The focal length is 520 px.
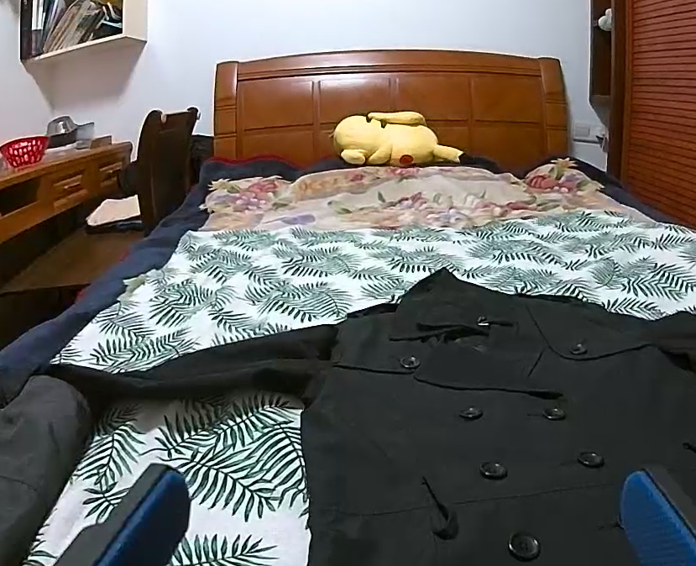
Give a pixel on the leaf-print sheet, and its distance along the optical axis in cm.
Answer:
(211, 435), 50.4 cm

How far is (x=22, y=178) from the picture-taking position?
1365 millimetres

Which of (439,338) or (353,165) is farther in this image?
(353,165)

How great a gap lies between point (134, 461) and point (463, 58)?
201.0cm

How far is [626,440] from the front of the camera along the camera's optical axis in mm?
432

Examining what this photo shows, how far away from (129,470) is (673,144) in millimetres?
1649

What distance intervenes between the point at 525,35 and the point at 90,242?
6.304 feet

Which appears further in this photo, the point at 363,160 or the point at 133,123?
the point at 133,123

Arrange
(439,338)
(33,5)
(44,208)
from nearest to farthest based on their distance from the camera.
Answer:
(439,338) < (44,208) < (33,5)

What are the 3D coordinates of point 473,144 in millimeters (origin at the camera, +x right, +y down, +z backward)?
(494, -568, -1995)

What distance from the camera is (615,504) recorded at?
0.347 meters

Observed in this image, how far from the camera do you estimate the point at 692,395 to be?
0.477 m

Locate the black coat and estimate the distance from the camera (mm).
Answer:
(522, 460), 425 mm

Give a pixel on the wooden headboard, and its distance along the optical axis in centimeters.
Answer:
[388, 86], 199.3 centimeters

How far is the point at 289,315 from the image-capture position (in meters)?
0.795

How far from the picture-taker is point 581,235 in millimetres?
1102

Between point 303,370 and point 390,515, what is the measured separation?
226mm

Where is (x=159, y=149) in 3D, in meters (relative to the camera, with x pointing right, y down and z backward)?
(-0.559, -0.397, -1.421)

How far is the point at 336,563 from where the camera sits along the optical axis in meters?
0.299

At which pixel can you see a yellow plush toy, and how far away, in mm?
[392,138], 1842 mm

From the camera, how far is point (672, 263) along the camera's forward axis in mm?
833
